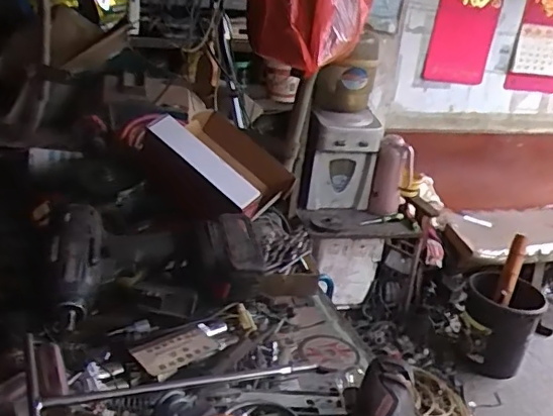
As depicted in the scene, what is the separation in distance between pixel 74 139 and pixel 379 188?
60.47 inches

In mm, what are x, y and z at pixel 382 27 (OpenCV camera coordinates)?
(522, -883, 2781)

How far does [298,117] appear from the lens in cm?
101.1

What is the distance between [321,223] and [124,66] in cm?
114.2

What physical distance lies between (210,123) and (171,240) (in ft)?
1.201

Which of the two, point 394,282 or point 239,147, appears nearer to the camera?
point 239,147

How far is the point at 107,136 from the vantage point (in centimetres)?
108.6

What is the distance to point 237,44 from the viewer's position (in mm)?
2096

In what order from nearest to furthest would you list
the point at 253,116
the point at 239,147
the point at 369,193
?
the point at 239,147 < the point at 253,116 < the point at 369,193

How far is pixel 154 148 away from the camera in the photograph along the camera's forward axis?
898 mm

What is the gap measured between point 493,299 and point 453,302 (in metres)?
0.323

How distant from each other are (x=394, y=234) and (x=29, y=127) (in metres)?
1.524

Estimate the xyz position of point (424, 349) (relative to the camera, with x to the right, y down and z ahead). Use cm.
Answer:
(62.8, 60.2, 241.0)

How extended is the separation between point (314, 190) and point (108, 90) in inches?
48.65

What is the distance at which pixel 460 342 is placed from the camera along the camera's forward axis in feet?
7.976

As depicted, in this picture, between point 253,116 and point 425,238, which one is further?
point 425,238

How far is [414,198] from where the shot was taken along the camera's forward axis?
2.747 meters

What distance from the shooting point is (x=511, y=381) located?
238.2 cm

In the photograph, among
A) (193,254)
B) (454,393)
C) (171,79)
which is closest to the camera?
(193,254)

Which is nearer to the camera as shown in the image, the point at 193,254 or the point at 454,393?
the point at 193,254

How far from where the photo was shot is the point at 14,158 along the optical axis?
3.766 feet

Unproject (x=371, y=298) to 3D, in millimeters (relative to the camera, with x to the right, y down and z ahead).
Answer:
(415, 393, 2472)

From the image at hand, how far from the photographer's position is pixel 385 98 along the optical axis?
2833mm
